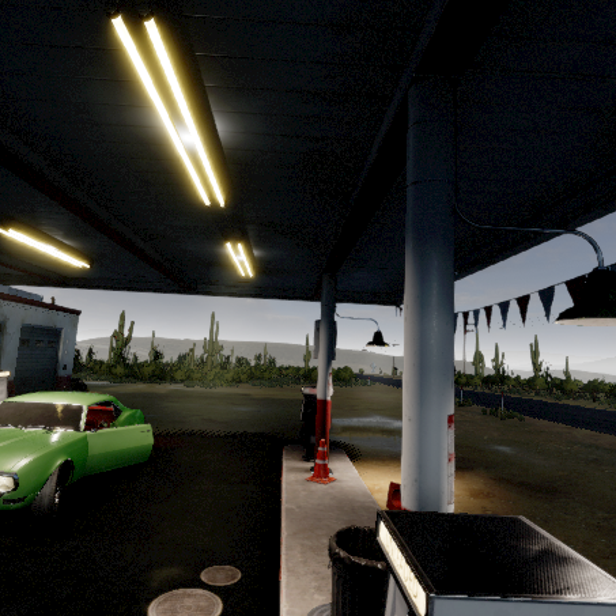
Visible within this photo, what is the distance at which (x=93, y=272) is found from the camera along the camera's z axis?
11309mm

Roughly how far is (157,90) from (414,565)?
3.17 m

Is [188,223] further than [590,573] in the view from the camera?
Yes

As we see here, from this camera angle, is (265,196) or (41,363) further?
(41,363)

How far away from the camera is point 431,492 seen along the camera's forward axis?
235 cm

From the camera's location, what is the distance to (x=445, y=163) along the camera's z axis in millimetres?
2572

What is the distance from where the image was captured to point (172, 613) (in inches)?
158

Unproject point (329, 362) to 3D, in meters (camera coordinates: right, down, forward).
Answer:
(0.42, 1.07, 8.70)

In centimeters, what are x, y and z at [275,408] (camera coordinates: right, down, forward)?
(-157, 476, 2079)

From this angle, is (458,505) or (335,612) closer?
(335,612)

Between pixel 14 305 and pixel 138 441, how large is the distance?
13.4m

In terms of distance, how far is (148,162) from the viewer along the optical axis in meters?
4.46

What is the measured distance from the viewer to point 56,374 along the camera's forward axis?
21.3 metres

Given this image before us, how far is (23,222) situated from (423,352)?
7060 mm

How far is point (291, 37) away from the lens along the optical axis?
2618mm

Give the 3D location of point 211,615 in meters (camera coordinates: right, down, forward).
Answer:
(-0.89, 2.80, 4.03)

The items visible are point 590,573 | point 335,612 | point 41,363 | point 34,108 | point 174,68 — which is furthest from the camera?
point 41,363

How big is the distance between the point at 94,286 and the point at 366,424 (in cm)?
1054

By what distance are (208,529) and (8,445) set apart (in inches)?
117

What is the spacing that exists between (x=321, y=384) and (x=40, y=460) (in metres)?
4.84

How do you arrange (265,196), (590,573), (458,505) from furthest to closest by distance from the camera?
(458,505) → (265,196) → (590,573)

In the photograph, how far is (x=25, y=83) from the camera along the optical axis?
317cm

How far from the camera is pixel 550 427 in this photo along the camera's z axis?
17.2 meters
